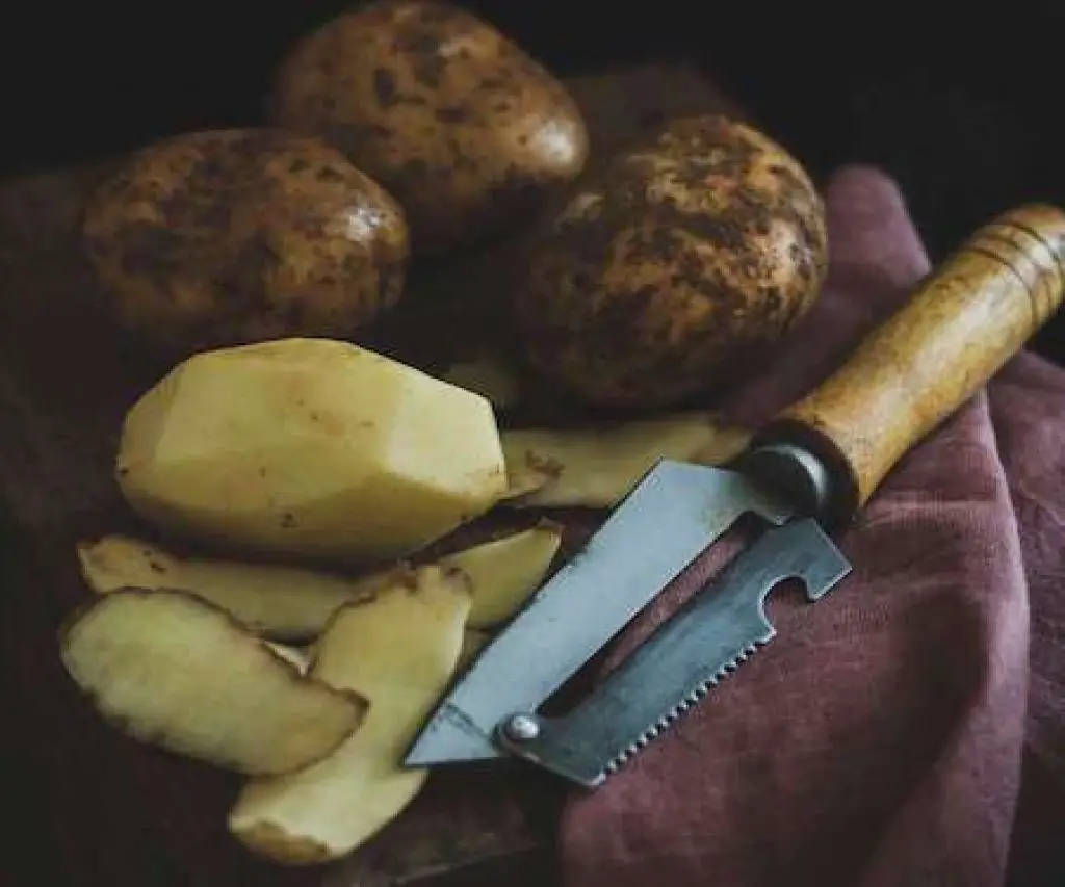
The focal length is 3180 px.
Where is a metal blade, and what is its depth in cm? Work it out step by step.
Location: (590, 604)
Edges: (408, 763), (734, 473)
Span in pixels = sqrt((734 - 408)**2 + (763 - 473)**2) = 436 px
True span ~ 9.8 cm
Distance from the camera = focal length * true span / span in pixels = 3180 * 9.8 / 436 = 71.5 cm
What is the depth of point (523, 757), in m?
0.68
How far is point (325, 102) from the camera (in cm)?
81.3
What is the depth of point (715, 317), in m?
0.75
